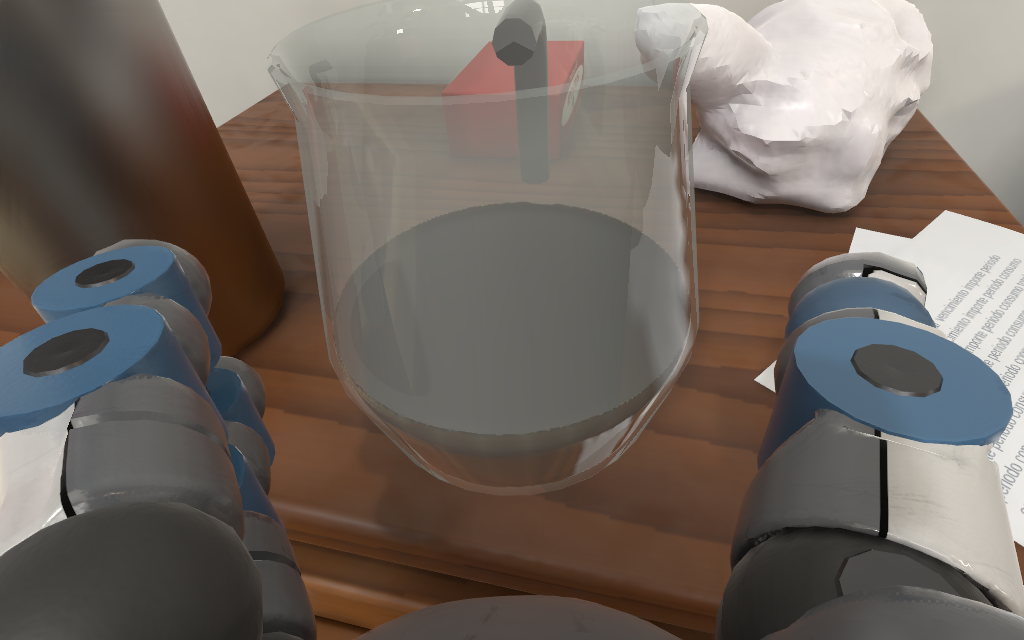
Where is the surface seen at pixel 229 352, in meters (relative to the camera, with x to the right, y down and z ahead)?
(-0.117, 0.013, 0.213)

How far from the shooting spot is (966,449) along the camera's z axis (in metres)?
0.063

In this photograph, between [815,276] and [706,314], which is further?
[706,314]

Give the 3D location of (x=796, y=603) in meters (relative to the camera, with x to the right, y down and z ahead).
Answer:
(0.028, 0.028, 0.051)

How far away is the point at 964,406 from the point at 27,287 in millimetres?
249

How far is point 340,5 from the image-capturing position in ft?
1.493

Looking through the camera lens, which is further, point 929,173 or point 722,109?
point 929,173

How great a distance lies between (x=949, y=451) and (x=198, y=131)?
0.217 m

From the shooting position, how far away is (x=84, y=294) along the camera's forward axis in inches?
3.24

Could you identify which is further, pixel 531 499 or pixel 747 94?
pixel 747 94

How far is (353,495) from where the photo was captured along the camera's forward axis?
16.5 centimetres

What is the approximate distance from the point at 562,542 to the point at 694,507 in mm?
41

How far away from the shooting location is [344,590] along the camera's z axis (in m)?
0.173

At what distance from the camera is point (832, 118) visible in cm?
22.4

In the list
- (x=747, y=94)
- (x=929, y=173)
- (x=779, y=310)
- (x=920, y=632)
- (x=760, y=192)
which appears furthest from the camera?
(x=929, y=173)

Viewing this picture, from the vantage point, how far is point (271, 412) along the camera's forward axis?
192 millimetres

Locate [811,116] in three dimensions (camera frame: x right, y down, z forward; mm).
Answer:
(132, -89, 225)

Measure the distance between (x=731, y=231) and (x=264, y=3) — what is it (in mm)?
466

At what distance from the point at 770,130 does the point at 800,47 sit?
0.042 metres

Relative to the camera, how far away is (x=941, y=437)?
64 millimetres

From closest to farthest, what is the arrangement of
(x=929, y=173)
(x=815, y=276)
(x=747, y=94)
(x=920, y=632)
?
1. (x=920, y=632)
2. (x=815, y=276)
3. (x=747, y=94)
4. (x=929, y=173)

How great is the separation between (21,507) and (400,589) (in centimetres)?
14.0

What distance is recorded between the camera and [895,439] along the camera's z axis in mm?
65
